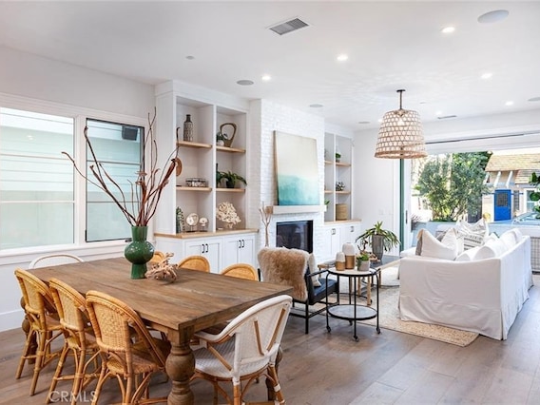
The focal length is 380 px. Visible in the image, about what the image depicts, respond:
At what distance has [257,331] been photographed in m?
1.99

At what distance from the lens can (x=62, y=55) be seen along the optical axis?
4118 mm

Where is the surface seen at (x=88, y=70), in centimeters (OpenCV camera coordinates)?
(-219, -160, 455)

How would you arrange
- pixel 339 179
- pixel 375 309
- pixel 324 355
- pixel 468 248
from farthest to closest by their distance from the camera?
pixel 339 179
pixel 468 248
pixel 375 309
pixel 324 355

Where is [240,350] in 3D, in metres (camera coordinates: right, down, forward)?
(-0.16, 0.77, 1.96)

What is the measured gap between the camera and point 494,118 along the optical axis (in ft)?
23.4

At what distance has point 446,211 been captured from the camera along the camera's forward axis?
8.66m

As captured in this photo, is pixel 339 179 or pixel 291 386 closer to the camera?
pixel 291 386

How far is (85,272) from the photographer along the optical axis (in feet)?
9.85

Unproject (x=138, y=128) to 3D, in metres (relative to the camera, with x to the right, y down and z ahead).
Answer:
(-1.79, -1.00, 5.11)

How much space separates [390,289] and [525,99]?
12.1 feet

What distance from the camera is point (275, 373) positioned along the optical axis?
2.26 meters

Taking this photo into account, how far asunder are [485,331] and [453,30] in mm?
2864

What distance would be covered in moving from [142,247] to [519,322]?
4.01 metres

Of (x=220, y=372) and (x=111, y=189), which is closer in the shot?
(x=220, y=372)

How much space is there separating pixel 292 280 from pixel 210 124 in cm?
288

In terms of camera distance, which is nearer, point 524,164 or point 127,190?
point 127,190

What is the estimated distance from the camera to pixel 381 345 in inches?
137

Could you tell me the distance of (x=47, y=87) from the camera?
422 centimetres

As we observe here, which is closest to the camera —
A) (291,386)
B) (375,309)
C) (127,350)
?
(127,350)

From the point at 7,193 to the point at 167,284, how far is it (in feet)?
8.67

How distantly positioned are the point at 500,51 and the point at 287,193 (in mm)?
3503

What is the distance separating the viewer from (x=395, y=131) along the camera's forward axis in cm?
488
